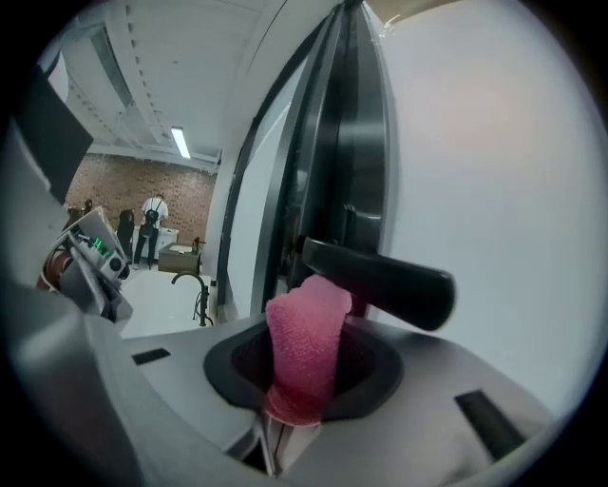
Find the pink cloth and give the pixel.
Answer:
(304, 337)

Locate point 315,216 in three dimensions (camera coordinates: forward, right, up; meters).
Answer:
(0.178, 0.015, 0.028)

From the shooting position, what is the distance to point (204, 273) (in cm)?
238.7

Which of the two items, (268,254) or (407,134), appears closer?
(407,134)

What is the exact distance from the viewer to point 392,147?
125mm

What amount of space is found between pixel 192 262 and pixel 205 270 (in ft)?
3.811

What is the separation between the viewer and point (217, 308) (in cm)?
163.3

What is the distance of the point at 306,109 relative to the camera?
204 millimetres

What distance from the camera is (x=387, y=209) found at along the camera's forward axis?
124mm

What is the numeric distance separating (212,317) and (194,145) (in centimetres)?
358.0

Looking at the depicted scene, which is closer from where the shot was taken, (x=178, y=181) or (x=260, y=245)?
(x=260, y=245)

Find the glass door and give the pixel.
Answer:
(259, 204)

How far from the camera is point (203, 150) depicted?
2.754 m

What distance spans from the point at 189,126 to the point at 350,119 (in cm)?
337.6

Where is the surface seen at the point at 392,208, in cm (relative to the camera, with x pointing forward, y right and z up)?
(12.3, 8.5, 2.8)

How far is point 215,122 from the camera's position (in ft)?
5.833

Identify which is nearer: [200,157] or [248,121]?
[248,121]

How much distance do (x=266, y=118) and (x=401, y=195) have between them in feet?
6.124

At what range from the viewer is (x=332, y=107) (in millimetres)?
177
